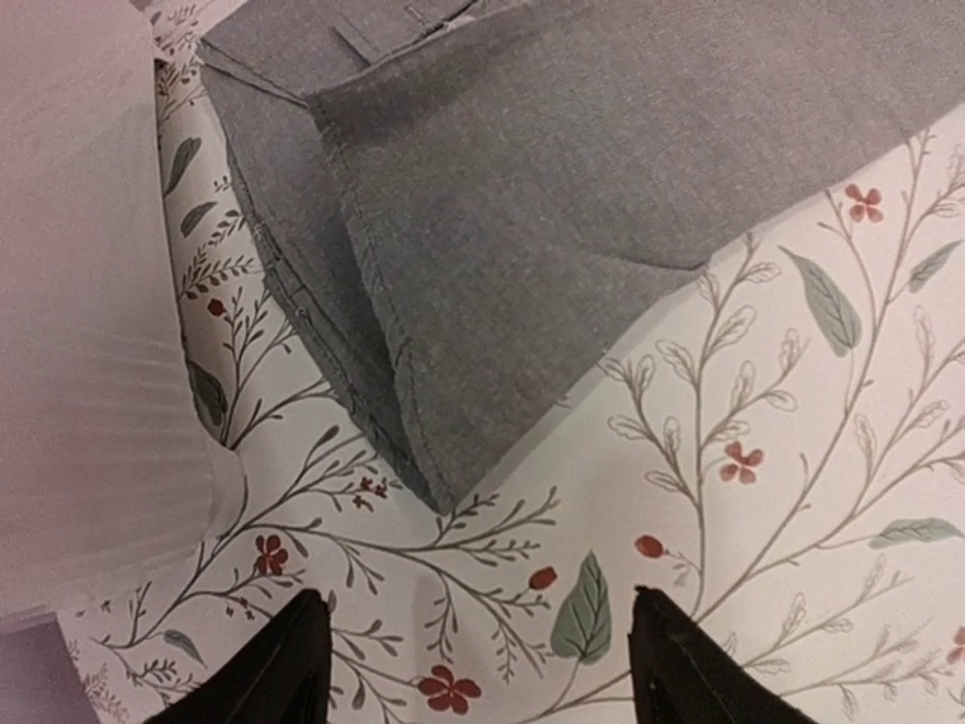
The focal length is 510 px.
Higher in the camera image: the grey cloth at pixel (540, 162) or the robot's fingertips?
The grey cloth at pixel (540, 162)

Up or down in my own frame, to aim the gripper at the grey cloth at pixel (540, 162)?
up

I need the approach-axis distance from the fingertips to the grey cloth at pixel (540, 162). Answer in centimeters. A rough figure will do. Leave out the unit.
10

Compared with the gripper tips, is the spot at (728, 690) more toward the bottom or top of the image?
Bottom

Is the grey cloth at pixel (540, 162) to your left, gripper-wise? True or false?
False

